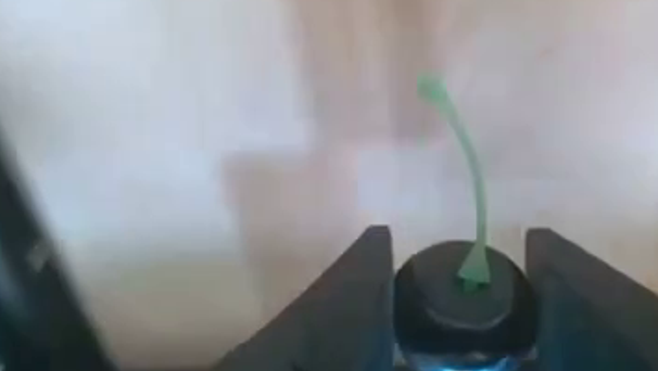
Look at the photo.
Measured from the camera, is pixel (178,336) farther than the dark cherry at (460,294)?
Yes.
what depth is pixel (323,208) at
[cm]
13.2 cm.
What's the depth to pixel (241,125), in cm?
12.4 cm.
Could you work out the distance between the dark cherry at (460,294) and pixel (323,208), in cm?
4.5 cm.
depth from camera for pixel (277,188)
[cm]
13.1 cm.
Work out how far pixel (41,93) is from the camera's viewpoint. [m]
0.128 m.
